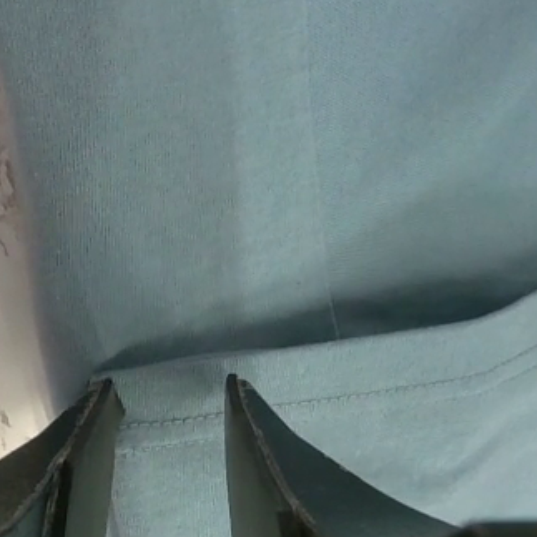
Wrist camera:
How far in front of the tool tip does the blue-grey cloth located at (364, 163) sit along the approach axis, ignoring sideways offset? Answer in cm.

Moving straight along its axis, the tool tip reaches the level of the blue-grey cloth located at (364, 163) after 5.4 cm.

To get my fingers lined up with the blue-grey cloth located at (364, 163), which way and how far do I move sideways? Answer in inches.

The side offset from the fingertips to the blue-grey cloth located at (364, 163) works out to 2.0 in right.

